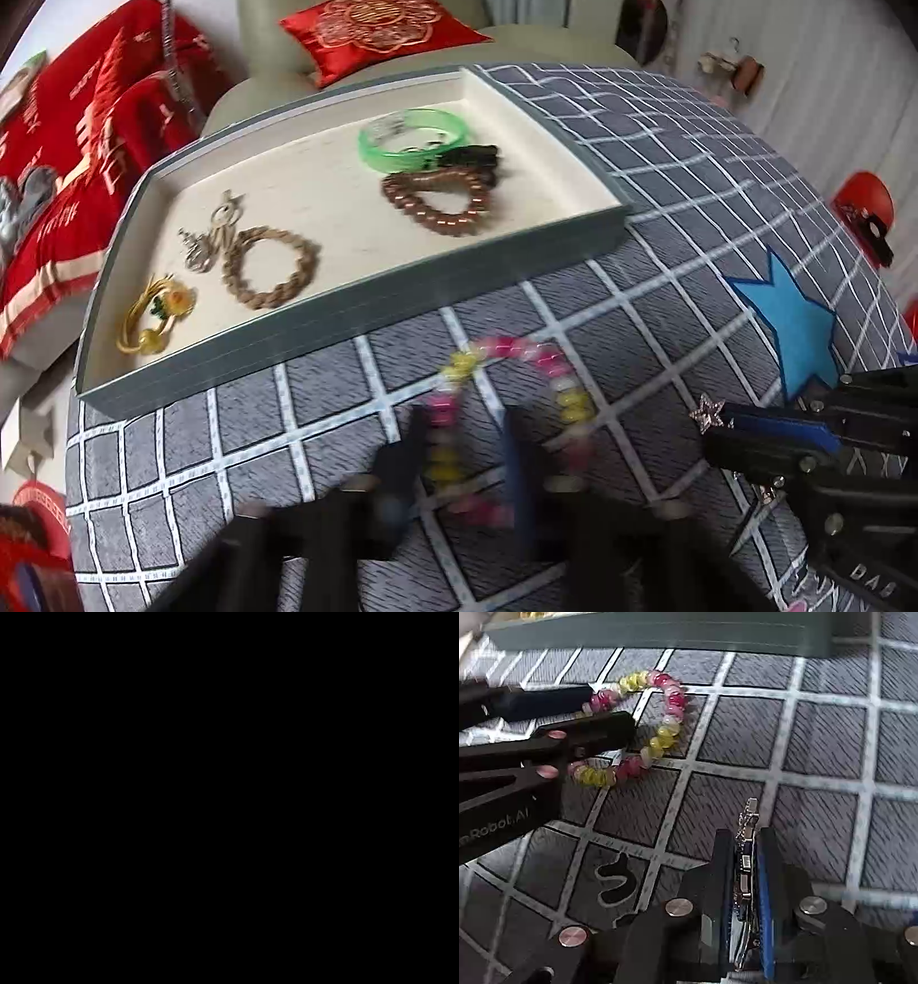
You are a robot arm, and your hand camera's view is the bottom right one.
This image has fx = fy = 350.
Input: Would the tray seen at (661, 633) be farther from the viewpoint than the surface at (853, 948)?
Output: yes
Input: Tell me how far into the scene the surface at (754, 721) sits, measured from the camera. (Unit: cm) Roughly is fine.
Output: About 15 centimetres from the camera.
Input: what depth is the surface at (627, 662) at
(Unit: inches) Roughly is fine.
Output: Looks like 8 inches.
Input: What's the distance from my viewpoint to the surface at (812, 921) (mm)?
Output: Somewhere near 74 millimetres.
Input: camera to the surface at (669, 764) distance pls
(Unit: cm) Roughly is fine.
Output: The camera is 16 centimetres from the surface at (669, 764).
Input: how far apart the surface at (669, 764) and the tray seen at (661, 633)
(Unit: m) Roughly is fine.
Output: Just about 0.08 metres.
